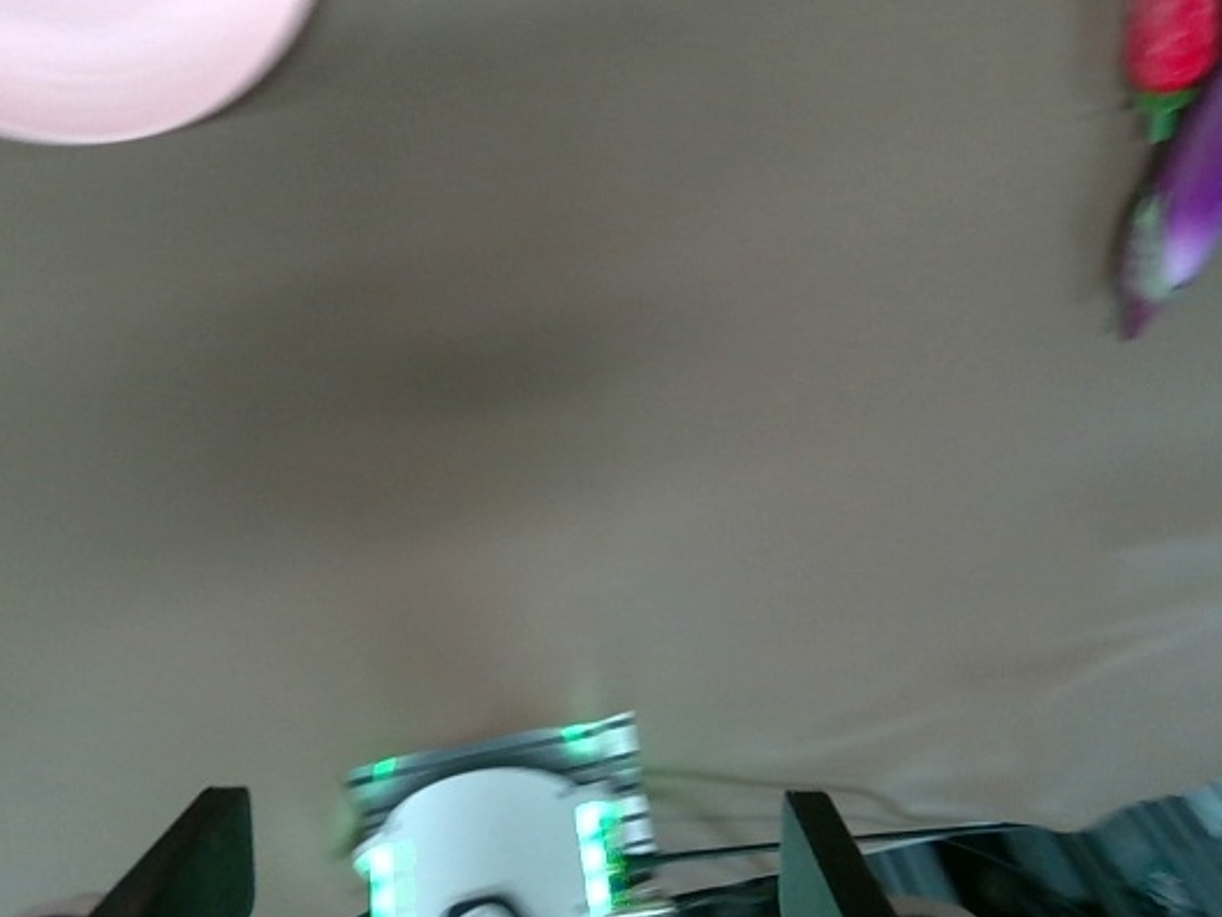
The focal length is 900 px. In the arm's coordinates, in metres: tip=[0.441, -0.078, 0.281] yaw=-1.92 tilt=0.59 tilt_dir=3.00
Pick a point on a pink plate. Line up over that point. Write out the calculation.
Pink plate: at (26, 21)
Where the gripper would land: (452, 212)
Error right in the picture ≈ -0.141 m
Error up in the picture ≈ 0.086 m
Picture right, in the arm's axes = (cos(yaw), sin(yaw)) = (cos(-1.92), sin(-1.92)) = (-0.342, -0.940)
Picture up, in the arm's axes = (-sin(yaw), cos(yaw)) = (0.940, -0.342)
Move = error right × picture right + error up × picture up = -0.141 × (-0.342, -0.940) + 0.086 × (0.940, -0.342) = (0.129, 0.103) m
Target = tip + move = (0.441, -0.078) + (0.129, 0.103) = (0.570, 0.025) m
Distance to move = √(0.129² + 0.103²) = 0.165 m
Lined up before the move (within 0.02 m)? 0.165 ≥ 0.02, so no
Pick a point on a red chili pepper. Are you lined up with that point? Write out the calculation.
Red chili pepper: at (1174, 42)
Where the gripper would land: (452, 212)
Error right in the picture ≈ 0.301 m
Error up in the picture ≈ 0.057 m
Picture right, in the arm's axes = (cos(yaw), sin(yaw)) = (cos(-1.92), sin(-1.92)) = (-0.342, -0.940)
Picture up, in the arm's axes = (-sin(yaw), cos(yaw)) = (0.940, -0.342)
Move = error right × picture right + error up × picture up = 0.301 × (-0.342, -0.940) + 0.057 × (0.940, -0.342) = (-0.049, -0.302) m
Target = tip + move = (0.441, -0.078) + (-0.049, -0.302) = (0.392, -0.380) m
Distance to move = √((-0.049)² + (-0.302)²) = 0.306 m
Lined up (within 0.02 m)? 0.306 ≥ 0.02, so no
